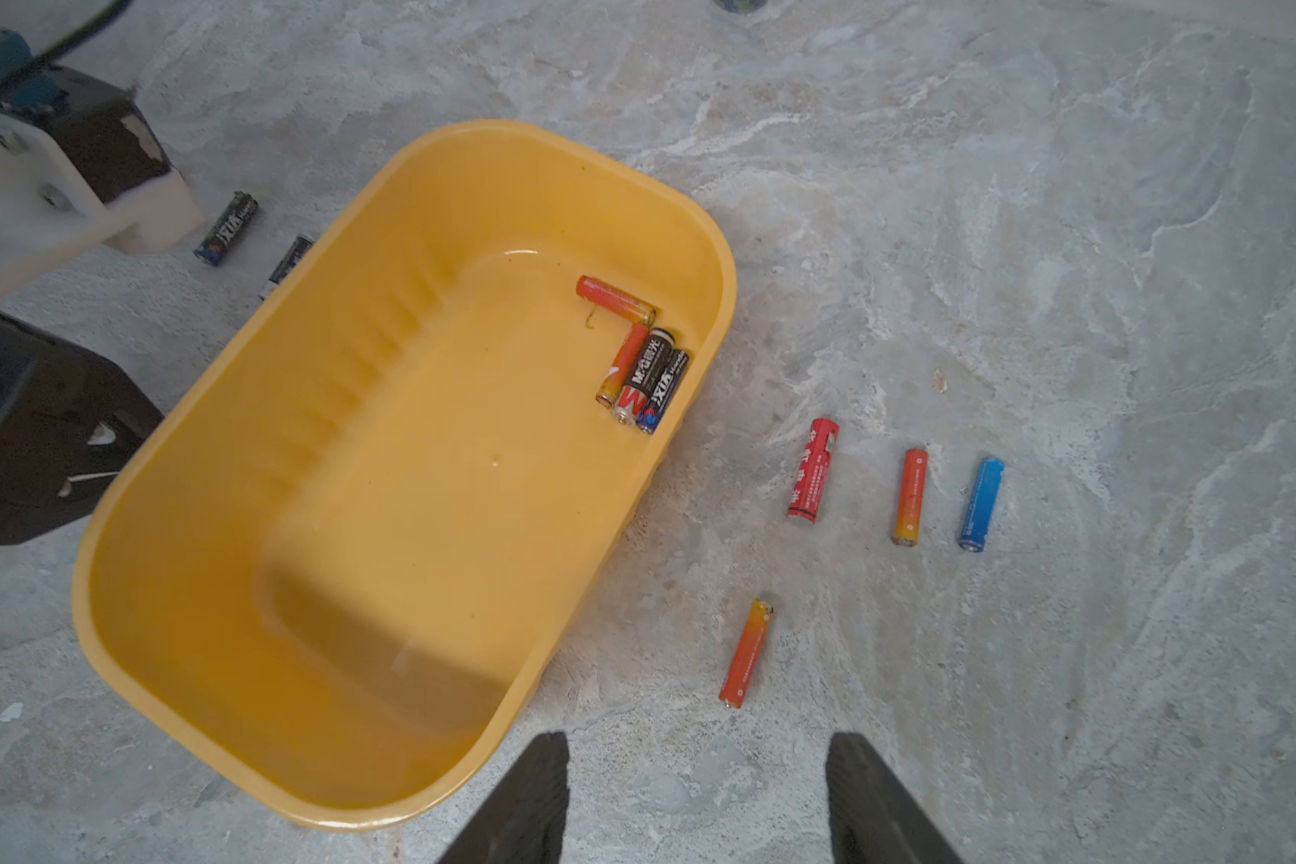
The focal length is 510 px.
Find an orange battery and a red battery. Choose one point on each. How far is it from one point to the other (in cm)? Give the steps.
Orange battery: at (746, 652), depth: about 22.2 cm
Red battery: at (812, 469), depth: about 24.2 cm
Gap across the image: about 8.1 cm
Depth gap = 24.2 - 22.2 = 2.0 cm
Straight-line distance = sqrt(gap across the image^2 + depth gap^2) = sqrt(8.1^2 + 2.0^2) = 8.3 cm
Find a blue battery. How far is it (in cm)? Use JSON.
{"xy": [979, 503], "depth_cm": 24.2}
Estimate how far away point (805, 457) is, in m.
0.247
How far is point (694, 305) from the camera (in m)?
0.257
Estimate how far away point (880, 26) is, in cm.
34.6
